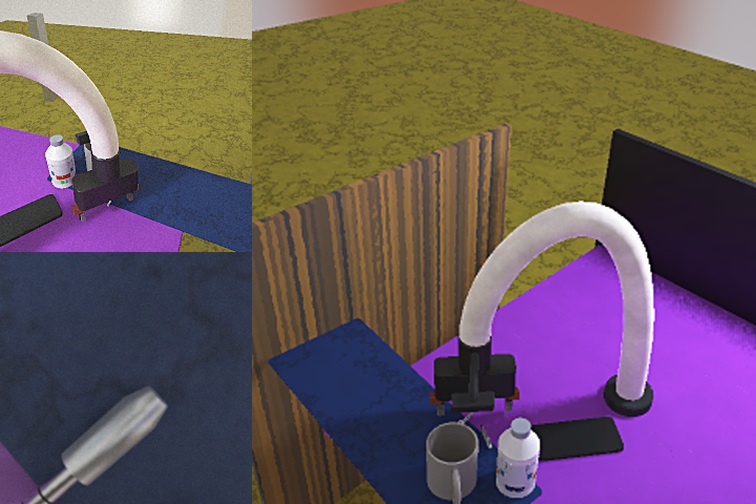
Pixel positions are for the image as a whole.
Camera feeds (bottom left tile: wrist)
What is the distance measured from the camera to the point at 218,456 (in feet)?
0.504

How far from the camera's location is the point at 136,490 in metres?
0.153

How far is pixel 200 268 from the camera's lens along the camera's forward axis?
13.2 cm

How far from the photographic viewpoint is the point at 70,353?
0.439ft

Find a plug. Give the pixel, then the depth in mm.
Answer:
[93,452], 133 mm

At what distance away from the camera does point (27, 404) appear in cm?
13.7
